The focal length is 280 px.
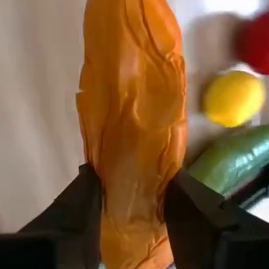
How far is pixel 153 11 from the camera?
8.4 cm

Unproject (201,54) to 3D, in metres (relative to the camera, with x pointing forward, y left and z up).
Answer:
(0.297, -0.068, 0.084)

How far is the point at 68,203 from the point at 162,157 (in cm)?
3.3

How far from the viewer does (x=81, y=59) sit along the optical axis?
0.723ft

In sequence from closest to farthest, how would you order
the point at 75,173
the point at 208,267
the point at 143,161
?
the point at 208,267 → the point at 143,161 → the point at 75,173

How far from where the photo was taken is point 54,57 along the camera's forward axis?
207 mm

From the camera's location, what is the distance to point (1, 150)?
198mm

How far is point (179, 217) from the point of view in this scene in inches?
3.27

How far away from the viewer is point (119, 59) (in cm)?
8.4

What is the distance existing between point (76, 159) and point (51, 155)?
2.3cm

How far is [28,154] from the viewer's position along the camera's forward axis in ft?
0.69

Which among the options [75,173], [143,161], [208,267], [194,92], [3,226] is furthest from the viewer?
[194,92]

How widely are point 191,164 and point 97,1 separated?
0.25 meters

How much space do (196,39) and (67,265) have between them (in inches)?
11.01

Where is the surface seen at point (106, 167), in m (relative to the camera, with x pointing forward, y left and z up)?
(0.091, 0.010, -0.011)

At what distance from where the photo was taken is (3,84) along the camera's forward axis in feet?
0.62

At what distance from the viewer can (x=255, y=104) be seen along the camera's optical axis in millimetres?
292

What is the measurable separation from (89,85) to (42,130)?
13.5cm

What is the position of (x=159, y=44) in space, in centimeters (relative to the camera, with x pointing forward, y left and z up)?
(8.5, -0.7, 2.7)

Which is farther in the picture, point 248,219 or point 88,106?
point 88,106

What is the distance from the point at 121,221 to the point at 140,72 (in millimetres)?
49
